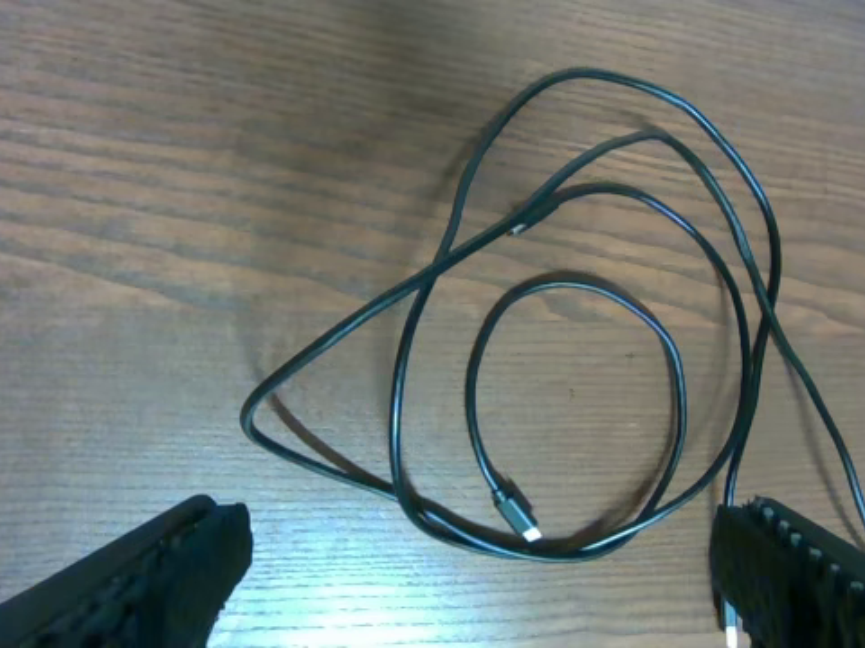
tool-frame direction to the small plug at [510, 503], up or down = down
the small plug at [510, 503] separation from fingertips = 19 centimetres
